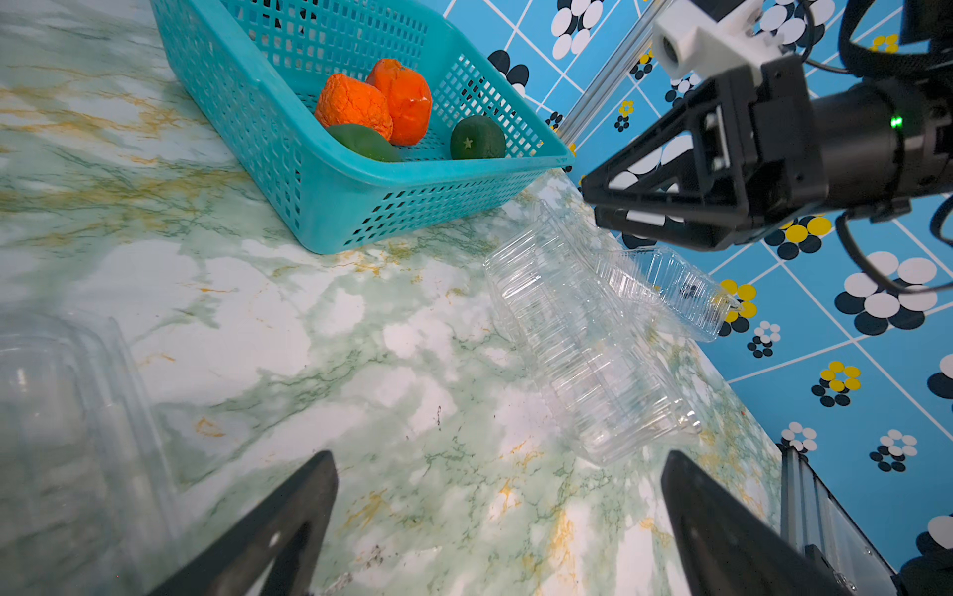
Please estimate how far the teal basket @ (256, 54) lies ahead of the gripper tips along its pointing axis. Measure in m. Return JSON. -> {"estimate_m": 0.127}
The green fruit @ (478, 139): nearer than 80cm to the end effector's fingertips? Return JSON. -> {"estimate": true}
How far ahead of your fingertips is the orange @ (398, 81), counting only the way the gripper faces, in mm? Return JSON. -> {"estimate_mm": 333}
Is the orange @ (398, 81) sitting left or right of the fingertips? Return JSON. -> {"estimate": "left"}
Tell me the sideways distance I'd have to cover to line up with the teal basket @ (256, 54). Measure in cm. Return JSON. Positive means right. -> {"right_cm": -11.4}
